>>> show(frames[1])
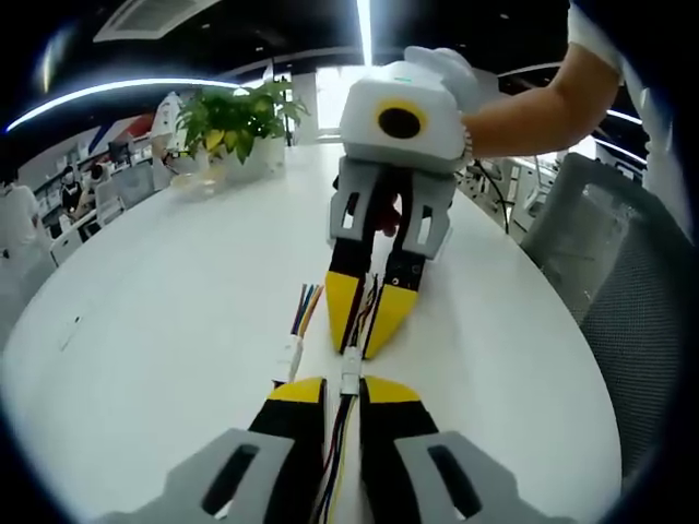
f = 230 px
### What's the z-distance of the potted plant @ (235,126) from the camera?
0.439 m

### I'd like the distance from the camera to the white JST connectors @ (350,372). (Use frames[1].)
0.123 m

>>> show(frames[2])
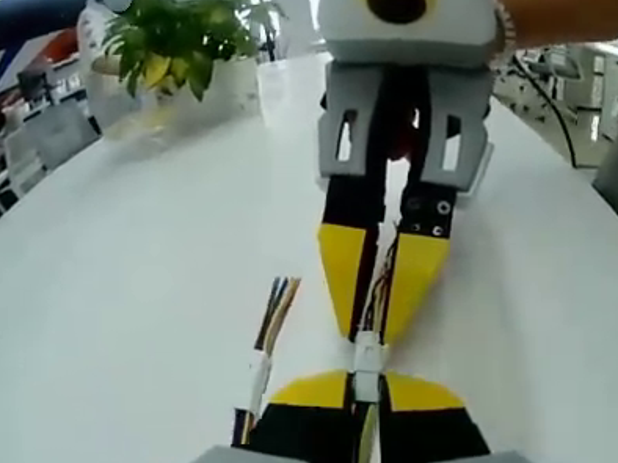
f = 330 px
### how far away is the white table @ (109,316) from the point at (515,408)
0.272 m

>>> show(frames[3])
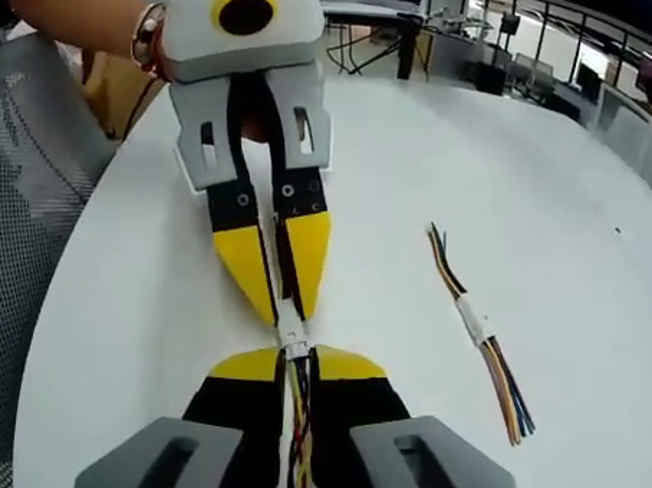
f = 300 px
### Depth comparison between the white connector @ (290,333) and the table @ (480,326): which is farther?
the table

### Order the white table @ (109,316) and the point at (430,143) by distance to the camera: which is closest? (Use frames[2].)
the point at (430,143)

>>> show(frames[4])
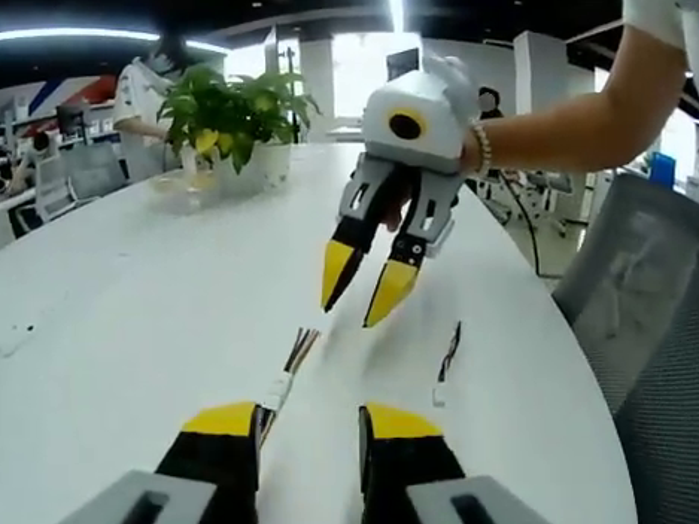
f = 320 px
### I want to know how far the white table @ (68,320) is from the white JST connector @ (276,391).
0.279 m

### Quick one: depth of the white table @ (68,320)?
0.251 m

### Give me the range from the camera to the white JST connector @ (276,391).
0.199 m

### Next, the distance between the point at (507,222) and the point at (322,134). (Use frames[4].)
2.741 m

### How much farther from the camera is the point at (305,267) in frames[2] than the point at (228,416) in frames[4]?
0.135 m

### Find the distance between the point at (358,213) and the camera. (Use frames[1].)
0.144 m

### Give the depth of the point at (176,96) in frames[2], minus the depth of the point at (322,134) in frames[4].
-3.593 m

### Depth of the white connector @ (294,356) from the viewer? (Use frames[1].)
0.130 m

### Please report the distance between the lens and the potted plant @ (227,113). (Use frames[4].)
0.574 m

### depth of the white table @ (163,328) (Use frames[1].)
0.151 m

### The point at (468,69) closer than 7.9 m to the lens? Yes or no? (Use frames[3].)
yes

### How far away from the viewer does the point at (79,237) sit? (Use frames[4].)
0.491 m

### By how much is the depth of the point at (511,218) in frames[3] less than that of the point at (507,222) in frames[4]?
2.486 m

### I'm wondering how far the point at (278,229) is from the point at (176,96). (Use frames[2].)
0.452 m

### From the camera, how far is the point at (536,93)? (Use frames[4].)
3.379 m

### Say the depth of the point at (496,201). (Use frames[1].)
2.563 m

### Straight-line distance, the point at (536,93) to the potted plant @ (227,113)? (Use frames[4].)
4.544 m

